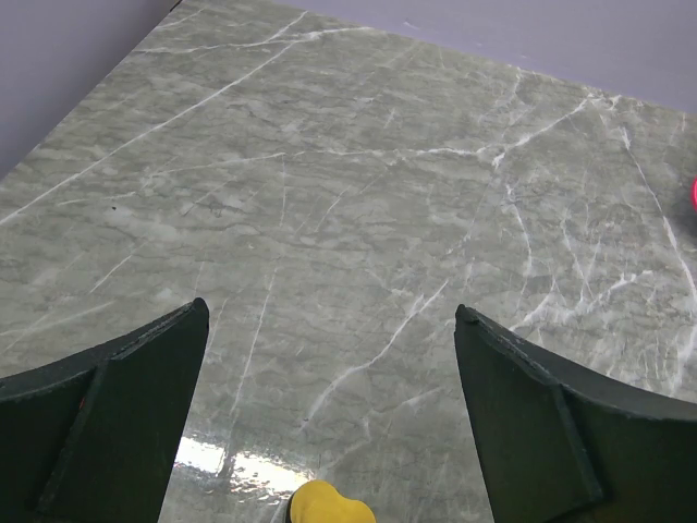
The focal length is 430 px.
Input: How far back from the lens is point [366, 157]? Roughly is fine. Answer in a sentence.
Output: The camera is separated from point [366, 157] by 325mm.
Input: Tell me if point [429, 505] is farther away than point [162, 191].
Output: no
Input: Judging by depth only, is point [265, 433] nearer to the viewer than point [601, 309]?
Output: yes
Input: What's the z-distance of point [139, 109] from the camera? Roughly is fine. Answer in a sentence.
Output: The depth of point [139, 109] is 320mm.
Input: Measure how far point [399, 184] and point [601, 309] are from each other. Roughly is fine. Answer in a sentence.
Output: The distance separating point [399, 184] and point [601, 309] is roughly 160mm.
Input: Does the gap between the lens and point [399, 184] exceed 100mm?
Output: yes
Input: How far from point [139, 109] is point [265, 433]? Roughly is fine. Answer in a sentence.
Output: As the crow flies, point [265, 433] to point [139, 109] is 257mm.
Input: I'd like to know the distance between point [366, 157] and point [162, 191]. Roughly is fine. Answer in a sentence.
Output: distance from point [366, 157] to point [162, 191] is roughly 148mm
